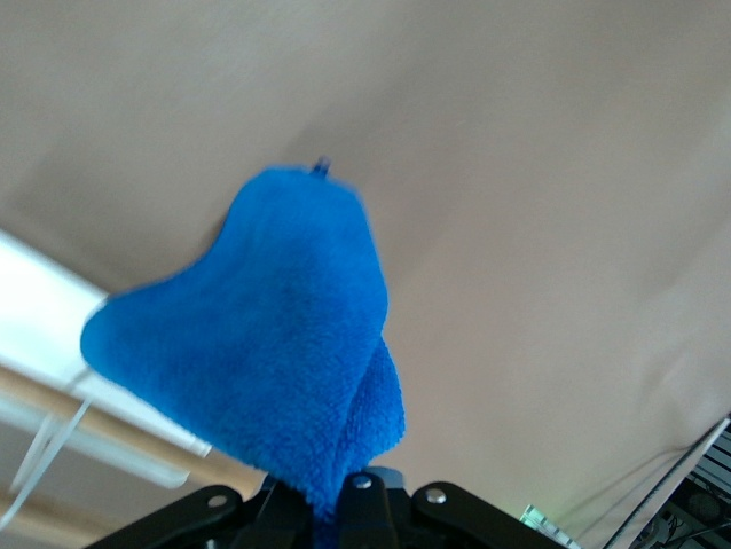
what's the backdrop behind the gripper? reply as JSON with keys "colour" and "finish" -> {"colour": "beige-grey", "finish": "plain and mostly smooth"}
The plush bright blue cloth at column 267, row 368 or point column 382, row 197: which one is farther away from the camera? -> Point column 382, row 197
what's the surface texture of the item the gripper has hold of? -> It looks soft and fuzzy, with a short plush pile.
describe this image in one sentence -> A black gripper holds a fuzzy bright blue cloth up against a plain beige-grey background, with a bright white panel and light wooden bars at the left and some dark equipment at the lower right.
